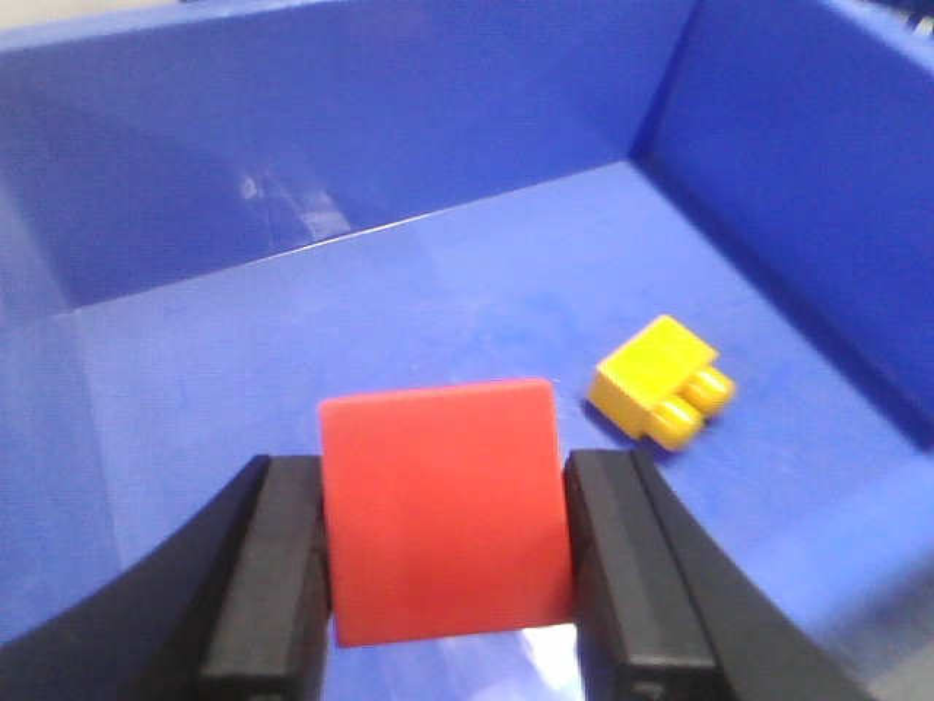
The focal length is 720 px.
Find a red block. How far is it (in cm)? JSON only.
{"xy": [445, 514], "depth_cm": 10.2}
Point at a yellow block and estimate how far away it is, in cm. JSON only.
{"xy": [657, 386], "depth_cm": 38.7}
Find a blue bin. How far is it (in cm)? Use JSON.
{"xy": [278, 205], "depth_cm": 44.9}
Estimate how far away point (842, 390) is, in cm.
43.2
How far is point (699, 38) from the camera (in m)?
0.49
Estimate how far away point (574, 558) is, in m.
0.10
